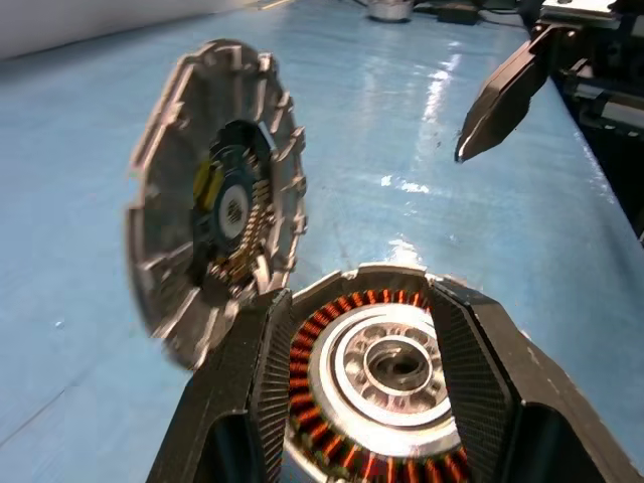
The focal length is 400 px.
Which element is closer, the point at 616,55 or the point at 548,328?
the point at 616,55

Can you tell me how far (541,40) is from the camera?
0.542 feet

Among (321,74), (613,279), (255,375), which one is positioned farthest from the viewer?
(321,74)

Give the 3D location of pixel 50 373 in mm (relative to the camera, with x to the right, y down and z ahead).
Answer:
(-112, 53, 161)

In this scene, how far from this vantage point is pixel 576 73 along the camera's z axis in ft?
0.572

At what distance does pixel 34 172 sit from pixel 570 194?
15.02 inches

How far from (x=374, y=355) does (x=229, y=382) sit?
0.078 metres

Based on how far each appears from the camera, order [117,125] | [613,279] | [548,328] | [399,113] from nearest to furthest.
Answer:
1. [548,328]
2. [613,279]
3. [117,125]
4. [399,113]

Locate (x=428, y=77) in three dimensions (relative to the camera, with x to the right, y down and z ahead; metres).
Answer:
(0.125, -0.202, 0.479)

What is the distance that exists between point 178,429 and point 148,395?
109mm

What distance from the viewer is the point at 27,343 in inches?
6.76

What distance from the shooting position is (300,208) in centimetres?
15.8

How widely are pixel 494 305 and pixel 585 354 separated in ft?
0.414

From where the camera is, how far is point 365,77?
1.550ft

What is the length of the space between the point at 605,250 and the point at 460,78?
322 mm

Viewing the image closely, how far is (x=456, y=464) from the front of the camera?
11.1 cm

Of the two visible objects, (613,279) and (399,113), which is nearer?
(613,279)

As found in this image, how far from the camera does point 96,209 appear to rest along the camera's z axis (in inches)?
9.84

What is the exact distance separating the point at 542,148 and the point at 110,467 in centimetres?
36.6

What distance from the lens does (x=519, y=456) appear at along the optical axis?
2.56 inches

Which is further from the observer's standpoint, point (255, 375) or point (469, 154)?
point (469, 154)

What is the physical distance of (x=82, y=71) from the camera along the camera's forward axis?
0.459 m

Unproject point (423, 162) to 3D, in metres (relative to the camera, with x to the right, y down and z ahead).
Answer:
(0.077, -0.064, 0.310)
